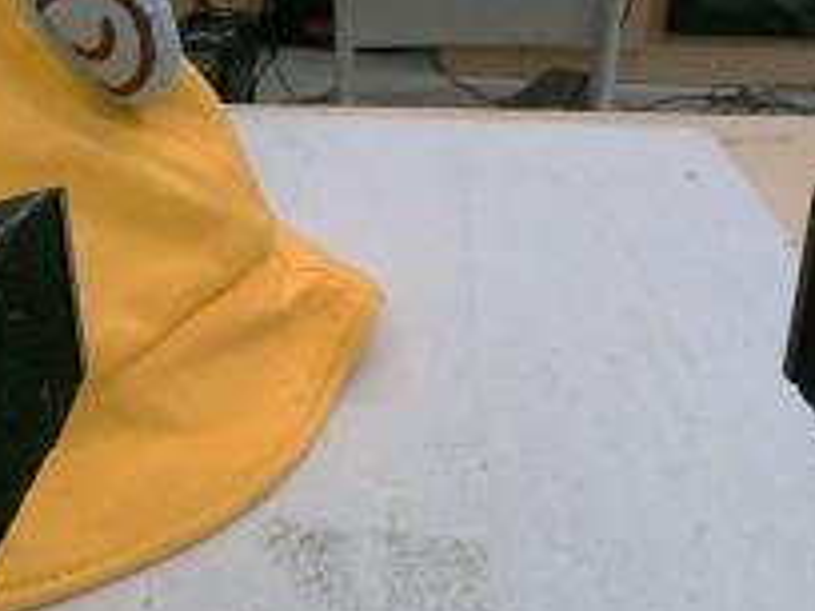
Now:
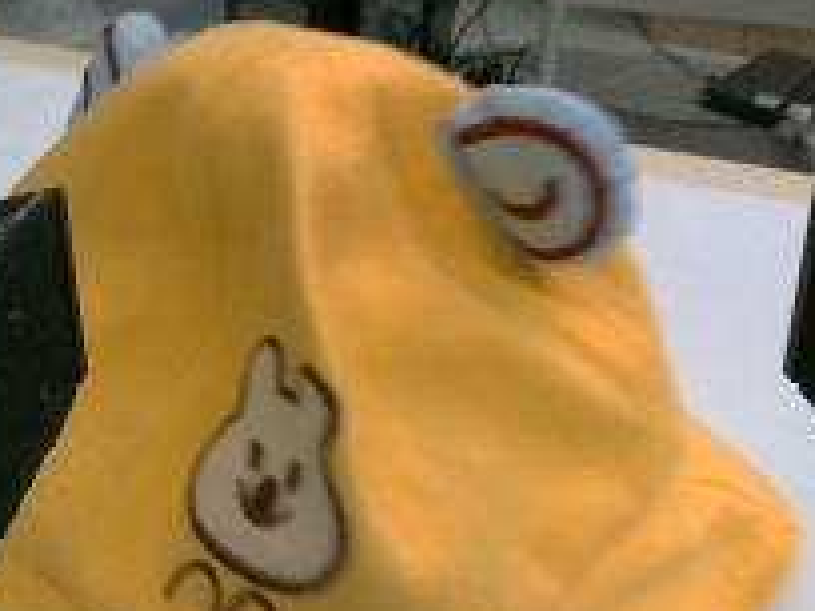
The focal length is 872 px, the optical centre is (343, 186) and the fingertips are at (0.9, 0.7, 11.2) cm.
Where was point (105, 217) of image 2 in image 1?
out of view
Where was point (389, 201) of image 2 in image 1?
out of view
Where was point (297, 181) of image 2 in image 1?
out of view
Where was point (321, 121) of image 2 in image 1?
out of view
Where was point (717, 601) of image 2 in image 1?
[309, 349]
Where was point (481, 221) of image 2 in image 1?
[74, 73]
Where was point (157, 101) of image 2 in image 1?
out of view
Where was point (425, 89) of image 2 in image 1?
out of view
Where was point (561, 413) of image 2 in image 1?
[149, 207]
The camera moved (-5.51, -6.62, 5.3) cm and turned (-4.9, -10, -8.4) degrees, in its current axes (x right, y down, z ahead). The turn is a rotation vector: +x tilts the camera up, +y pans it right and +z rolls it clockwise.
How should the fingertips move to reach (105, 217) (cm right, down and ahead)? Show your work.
Same point in image 1: out of view, so can't triangulate
Estimated depth ≈ 18.1 cm
Right of the camera = (x - centre x) * depth / focal length = (105 - 343) * 18.1 / 872 = -4.9 cm
Down from the camera = (y - centre y) * depth / focal length = (217 - 186) * 18.1 / 872 = 0.6 cm
Offset = (right, down, depth) - fingertips = (-4.9, 0.6, 18.1) - (0.9, 0.7, 11.2) = (-5.8, -0.1, 6.9) cm
Would the fingertips close on that exact spot? no
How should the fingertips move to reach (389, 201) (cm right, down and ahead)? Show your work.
Same point in image 1: out of view, so can't triangulate
Estimated depth ≈ 17.7 cm
Right of the camera = (x - centre x) * depth / focal length = (389 - 343) * 17.7 / 872 = 0.9 cm
Down from the camera = (y - centre y) * depth / focal length = (201 - 186) * 17.7 / 872 = 0.3 cm
Offset = (right, down, depth) - fingertips = (0.9, 0.3, 17.7) - (0.9, 0.7, 11.2) = (0.0, -0.4, 6.5) cm
Would the fingertips close on that exact spot? no
